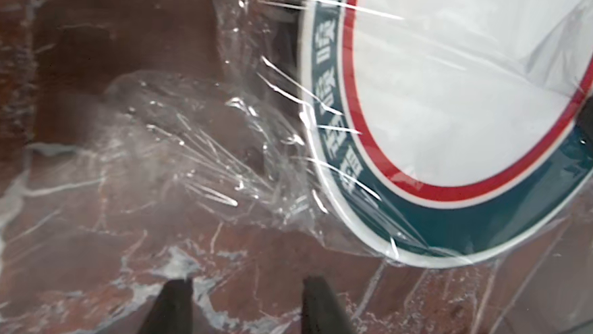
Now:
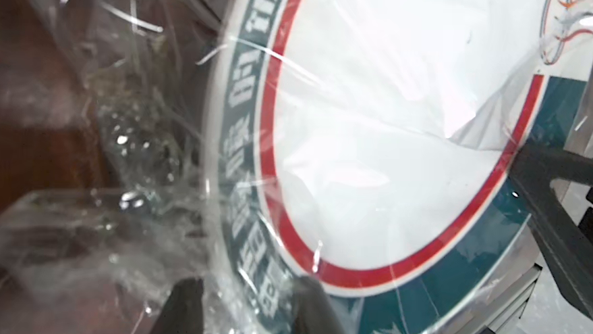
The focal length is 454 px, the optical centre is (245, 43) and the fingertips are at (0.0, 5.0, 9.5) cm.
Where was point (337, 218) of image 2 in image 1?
[411, 133]
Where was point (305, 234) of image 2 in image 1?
[383, 145]
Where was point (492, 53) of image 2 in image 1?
[555, 0]
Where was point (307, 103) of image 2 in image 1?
[382, 31]
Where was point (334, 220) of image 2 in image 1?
[409, 134]
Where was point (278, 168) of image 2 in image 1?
[357, 83]
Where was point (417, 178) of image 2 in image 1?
[484, 108]
